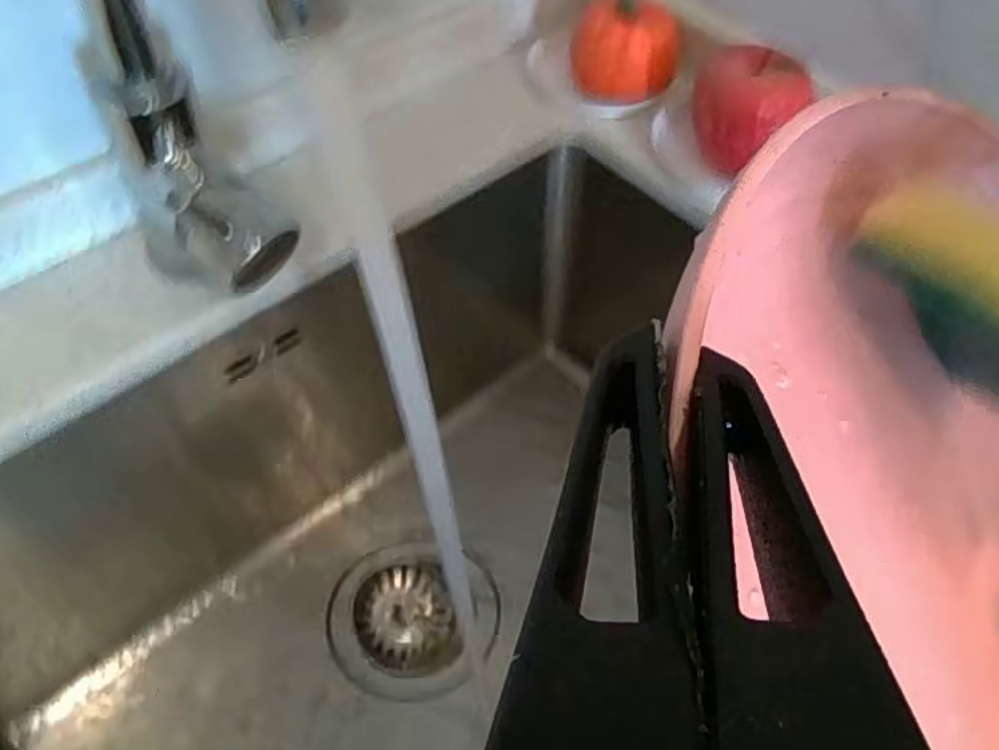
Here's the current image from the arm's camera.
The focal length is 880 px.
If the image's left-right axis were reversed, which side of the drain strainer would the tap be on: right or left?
Right
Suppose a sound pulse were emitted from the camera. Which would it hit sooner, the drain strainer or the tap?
The tap
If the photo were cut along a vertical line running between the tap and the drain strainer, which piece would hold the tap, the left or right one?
Left
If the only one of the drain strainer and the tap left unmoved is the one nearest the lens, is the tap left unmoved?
Yes
